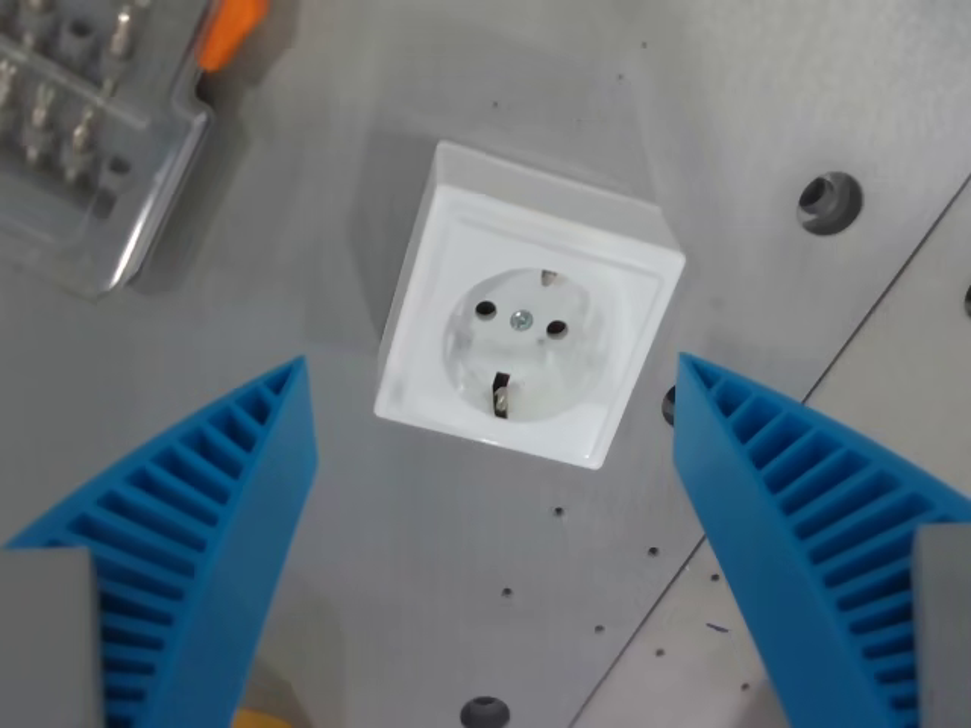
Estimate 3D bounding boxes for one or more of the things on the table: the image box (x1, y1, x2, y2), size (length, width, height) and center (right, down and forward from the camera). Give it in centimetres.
1. white power socket: [375, 143, 684, 469], [6.2, 6.1, 5.1], [0.8, -1.7, 24.0] cm

